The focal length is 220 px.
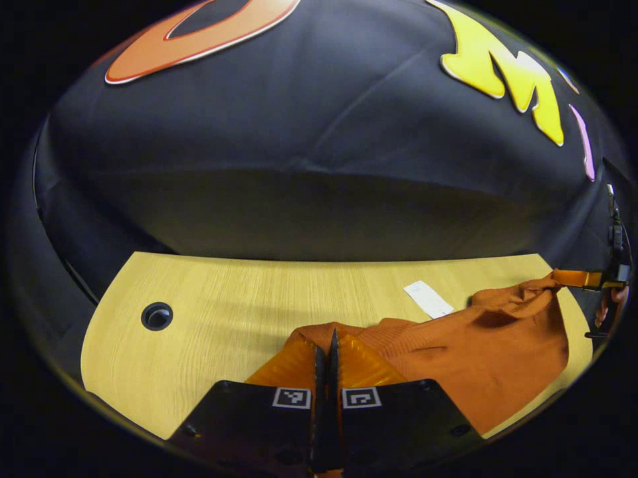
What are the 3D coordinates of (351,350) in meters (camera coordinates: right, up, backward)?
(0.019, -0.077, -0.112)

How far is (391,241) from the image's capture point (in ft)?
1.073

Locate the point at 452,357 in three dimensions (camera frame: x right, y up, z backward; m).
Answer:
(0.163, -0.167, -0.184)

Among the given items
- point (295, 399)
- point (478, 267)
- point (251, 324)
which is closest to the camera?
point (295, 399)

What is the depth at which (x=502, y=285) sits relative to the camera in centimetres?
31.2

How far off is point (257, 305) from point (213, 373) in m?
0.121

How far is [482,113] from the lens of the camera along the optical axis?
0.175 meters

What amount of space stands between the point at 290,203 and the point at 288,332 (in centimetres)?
18.3

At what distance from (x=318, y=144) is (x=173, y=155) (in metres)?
0.182

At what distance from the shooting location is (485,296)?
263mm

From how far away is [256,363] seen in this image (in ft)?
0.615

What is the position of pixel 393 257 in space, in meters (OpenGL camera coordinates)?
(0.129, -0.038, -0.354)

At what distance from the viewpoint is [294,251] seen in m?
0.331

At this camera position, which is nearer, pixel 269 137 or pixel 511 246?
pixel 269 137

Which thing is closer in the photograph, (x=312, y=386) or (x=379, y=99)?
(x=312, y=386)

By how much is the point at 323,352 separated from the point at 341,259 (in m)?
0.244

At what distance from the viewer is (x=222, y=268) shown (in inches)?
12.41

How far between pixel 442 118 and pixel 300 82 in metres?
0.175

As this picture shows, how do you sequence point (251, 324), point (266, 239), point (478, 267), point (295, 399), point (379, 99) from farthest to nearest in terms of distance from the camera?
point (478, 267) → point (266, 239) → point (251, 324) → point (379, 99) → point (295, 399)

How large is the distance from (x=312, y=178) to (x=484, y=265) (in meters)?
0.424

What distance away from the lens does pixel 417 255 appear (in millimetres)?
354

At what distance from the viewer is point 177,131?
0.178 m
